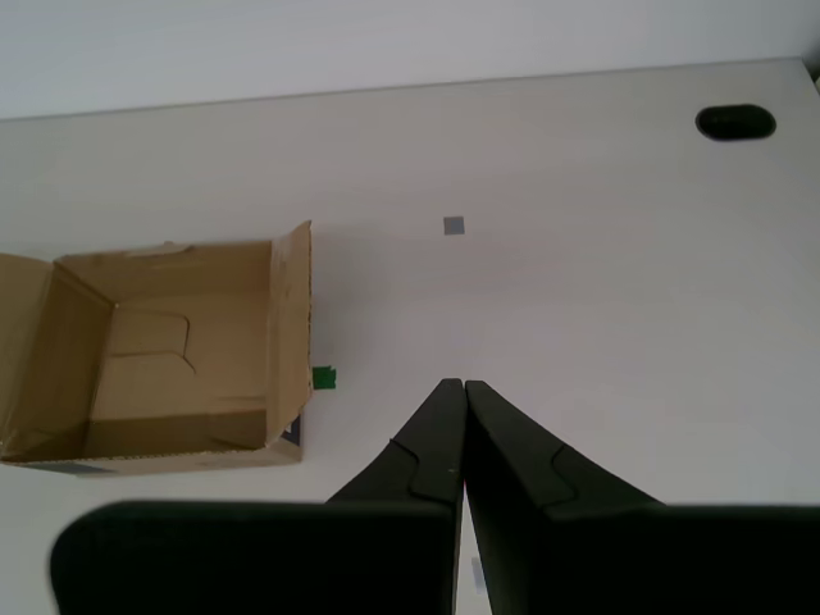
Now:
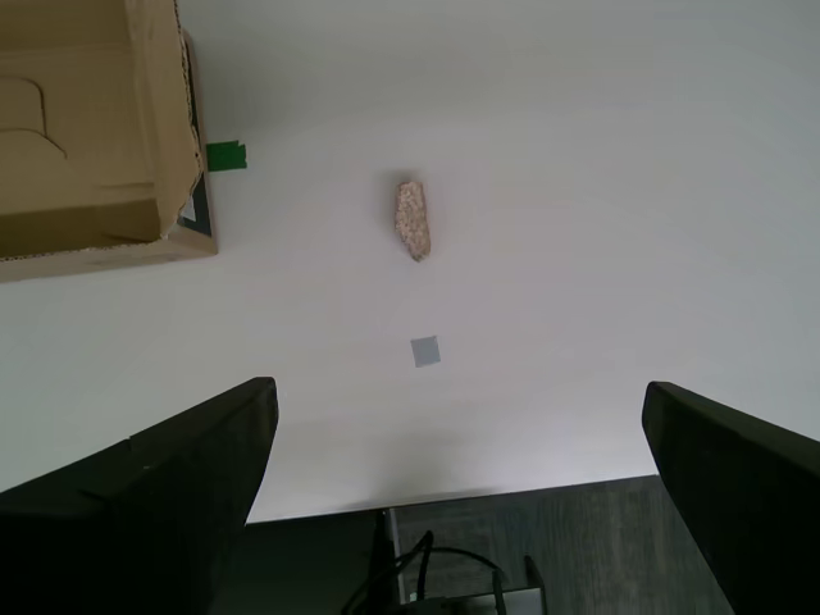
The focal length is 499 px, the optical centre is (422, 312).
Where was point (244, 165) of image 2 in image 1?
[333, 386]
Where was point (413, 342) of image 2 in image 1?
[475, 561]
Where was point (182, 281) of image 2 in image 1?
[267, 484]
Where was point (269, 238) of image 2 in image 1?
[348, 450]
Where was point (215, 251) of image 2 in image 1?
[300, 459]
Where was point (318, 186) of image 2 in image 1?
[394, 405]
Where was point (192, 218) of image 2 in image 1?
[289, 430]
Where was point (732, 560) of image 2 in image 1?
on the gripper
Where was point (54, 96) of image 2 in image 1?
[198, 327]
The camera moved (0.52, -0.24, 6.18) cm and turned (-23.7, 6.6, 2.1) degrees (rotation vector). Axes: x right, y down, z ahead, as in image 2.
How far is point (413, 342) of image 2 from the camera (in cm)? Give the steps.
Same point in image 1: (475, 561)
Lens distortion: small
Without the rotation = (475, 561) rotated by (23.7, -6.6, -2.1) degrees = (419, 335)
Shift in y = 335 - 342 = -7 px, too small to triangulate
Depth ≈ 45.7 cm
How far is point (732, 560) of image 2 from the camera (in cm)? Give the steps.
Same point in image 1: it moves with the camera, so can't triangulate
Depth ≈ 8.1 cm
